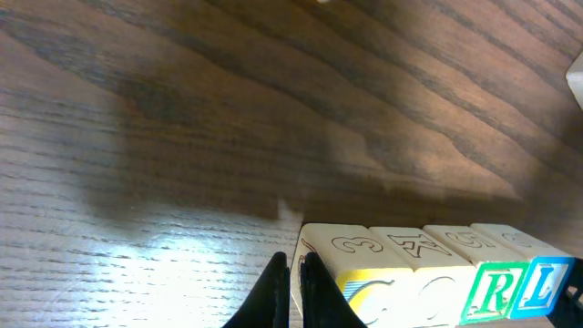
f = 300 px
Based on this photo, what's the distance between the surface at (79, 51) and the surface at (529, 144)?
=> Close to 18.5 centimetres.
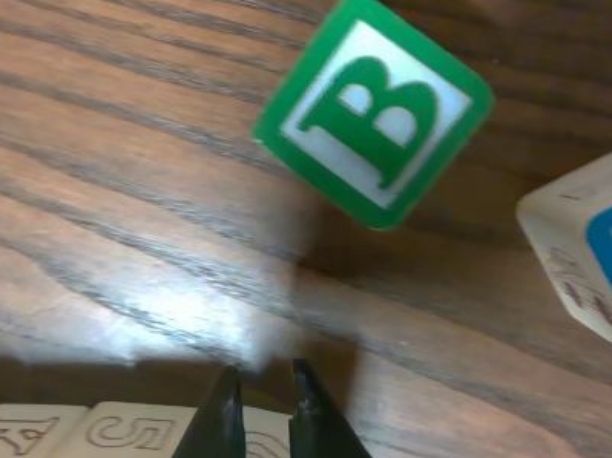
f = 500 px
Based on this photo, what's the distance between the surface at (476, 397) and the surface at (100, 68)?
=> Close to 11.9 centimetres.
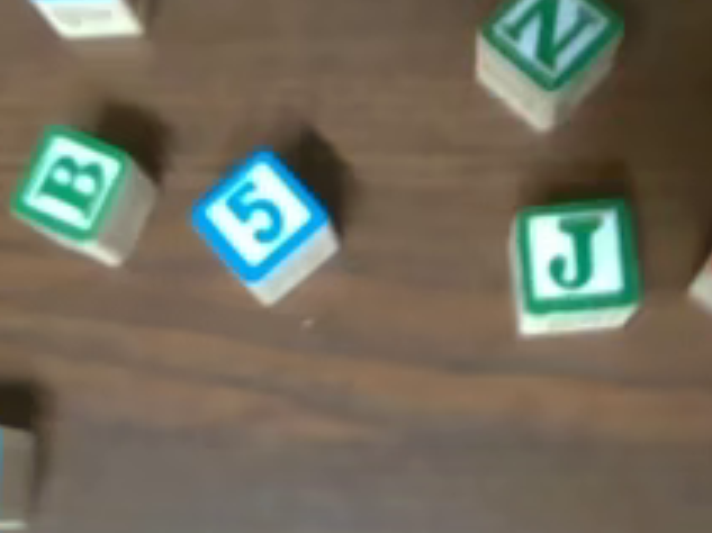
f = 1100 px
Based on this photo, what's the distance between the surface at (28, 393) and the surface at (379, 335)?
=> Close to 11.4 centimetres.
